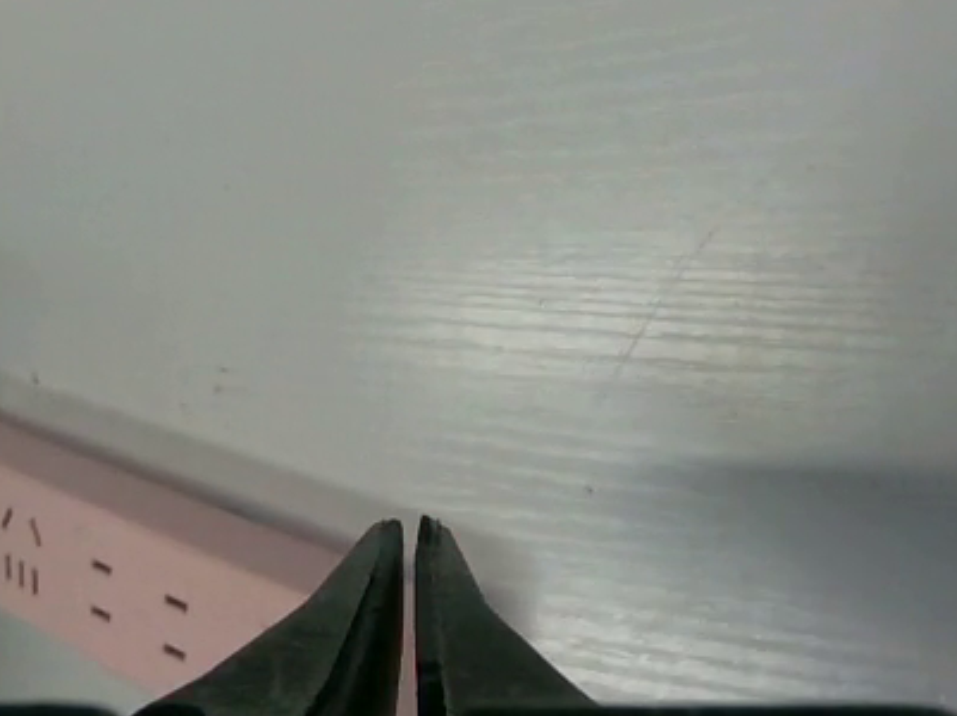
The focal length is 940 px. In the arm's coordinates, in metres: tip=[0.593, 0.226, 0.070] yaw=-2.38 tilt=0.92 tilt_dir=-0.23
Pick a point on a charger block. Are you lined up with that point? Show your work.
Charger block: pixel (122, 564)
Where the gripper would land if lowered straight down: (547, 495)
Gap right in the picture ≈ -0.098 m
Gap up in the picture ≈ -0.025 m
Picture right, in the arm's axes = (cos(yaw), sin(yaw)) = (cos(-2.38), sin(-2.38)) = (-0.724, -0.690)
Picture up, in the arm's axes = (-sin(yaw), cos(yaw)) = (0.690, -0.724)
Move = gap right · picture right + gap up · picture up = -0.098 · (-0.724, -0.690) + (-0.025) · (0.690, -0.724) = (0.054, 0.086) m
Goal = tip + move = (0.593, 0.226) + (0.054, 0.086) = (0.647, 0.312) m
Distance to move = √(0.054² + 0.086²) = 0.102 m
Lined up (within 0.02 m)? 0.102 ≥ 0.02, so no
